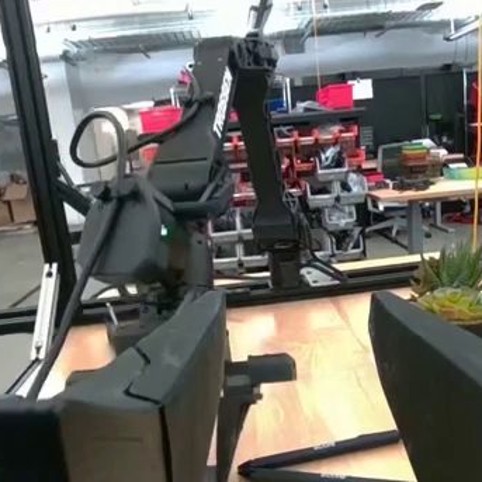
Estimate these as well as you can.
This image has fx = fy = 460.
| gripper move toward the black pen at [318, 453] (cm; positive means right and up and forward) | 4.1, -24.3, 18.7 |
| the potted plant at [458, 294] camera distance (cm) | 47.8 |
| lateral correction for the potted plant at [458, 294] | right |
